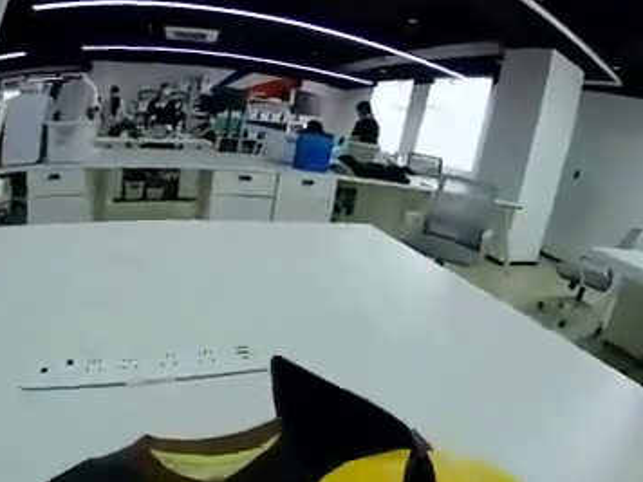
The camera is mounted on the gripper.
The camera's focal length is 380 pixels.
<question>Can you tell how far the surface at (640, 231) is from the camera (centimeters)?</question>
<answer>220.6</answer>
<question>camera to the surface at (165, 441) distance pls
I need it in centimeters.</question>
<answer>25.5</answer>
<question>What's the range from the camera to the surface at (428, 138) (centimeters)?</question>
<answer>582.5</answer>
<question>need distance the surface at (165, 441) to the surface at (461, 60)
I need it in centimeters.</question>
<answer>618.4</answer>
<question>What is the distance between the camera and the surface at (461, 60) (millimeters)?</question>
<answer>5212</answer>
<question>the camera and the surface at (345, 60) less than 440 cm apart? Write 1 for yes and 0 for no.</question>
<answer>0</answer>
